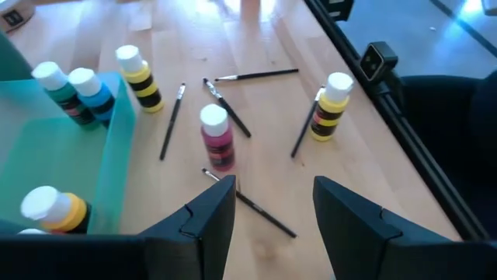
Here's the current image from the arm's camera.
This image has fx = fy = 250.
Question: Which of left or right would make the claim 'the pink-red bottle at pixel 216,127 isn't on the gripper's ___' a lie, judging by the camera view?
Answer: Left.

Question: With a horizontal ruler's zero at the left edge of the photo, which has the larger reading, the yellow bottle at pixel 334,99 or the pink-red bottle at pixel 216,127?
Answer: The yellow bottle.

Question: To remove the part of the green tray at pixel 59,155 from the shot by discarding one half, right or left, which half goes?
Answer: Left.

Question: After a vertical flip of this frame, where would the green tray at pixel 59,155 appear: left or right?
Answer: Left.

